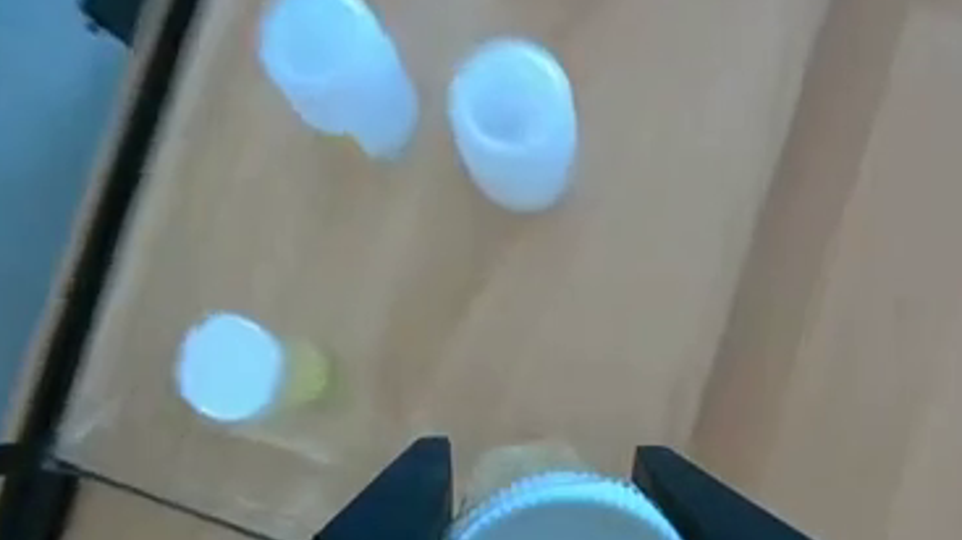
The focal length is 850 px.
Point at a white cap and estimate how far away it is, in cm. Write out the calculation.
Position in the image: (512, 95)
Edge pixels: (452, 125), (575, 125)
Span in pixels = 575 − 452 = 123 px
True span ≈ 3.2 cm
Depth = focal length × true span / span in pixels = 850 × 3.2 / 123 = 22.1 cm
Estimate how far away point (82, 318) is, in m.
0.30
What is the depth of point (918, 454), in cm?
29.8
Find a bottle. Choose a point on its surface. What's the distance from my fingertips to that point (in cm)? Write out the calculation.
Where the fingertips would meet: pixel (555, 486), depth ≈ 11.0 cm
Bottle: pixel (331, 64), depth ≈ 21.7 cm
Forward = object depth − fingertip depth = 21.7 − 11.0 = 10.7 cm
Right of the fingertips ≈ -4.7 cm
Down from the fingertips ≈ -8.9 cm
Total distance = √(forward² + right² + down²) = √(10.7² + (-4.7)² + (-8.9)²) = 14.7 cm
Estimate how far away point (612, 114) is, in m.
0.27
